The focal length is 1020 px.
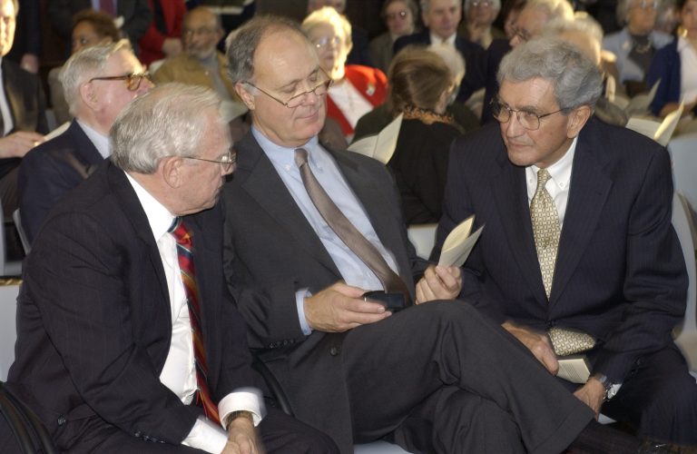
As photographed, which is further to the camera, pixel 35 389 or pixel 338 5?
pixel 338 5

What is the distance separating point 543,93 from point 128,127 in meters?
1.30

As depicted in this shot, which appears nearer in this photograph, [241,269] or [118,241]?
[118,241]

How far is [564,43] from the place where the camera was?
3248 millimetres

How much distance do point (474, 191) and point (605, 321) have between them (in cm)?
60

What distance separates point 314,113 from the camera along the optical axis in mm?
3301

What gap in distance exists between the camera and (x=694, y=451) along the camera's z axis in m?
2.65

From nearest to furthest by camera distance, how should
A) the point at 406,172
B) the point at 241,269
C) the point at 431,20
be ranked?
the point at 241,269 < the point at 406,172 < the point at 431,20

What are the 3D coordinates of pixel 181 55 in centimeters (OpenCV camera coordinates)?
(-112, -115, 684)

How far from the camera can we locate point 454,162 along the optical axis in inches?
135

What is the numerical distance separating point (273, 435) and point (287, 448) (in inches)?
2.8

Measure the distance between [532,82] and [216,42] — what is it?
14.0ft

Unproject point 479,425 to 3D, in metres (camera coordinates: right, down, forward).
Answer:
(0.35, 0.53, 2.75)

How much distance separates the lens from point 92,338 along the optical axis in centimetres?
250

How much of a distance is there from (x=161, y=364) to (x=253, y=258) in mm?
558

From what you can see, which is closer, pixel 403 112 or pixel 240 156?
pixel 240 156

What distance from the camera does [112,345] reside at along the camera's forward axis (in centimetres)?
252

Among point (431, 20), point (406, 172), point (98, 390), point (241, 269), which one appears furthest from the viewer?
point (431, 20)

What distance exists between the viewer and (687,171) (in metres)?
4.54

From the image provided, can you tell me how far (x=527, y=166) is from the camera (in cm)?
337

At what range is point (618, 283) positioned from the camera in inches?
130

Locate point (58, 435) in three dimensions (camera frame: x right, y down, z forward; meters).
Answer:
(-0.73, 0.53, 2.58)

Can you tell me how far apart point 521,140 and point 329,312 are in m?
0.84
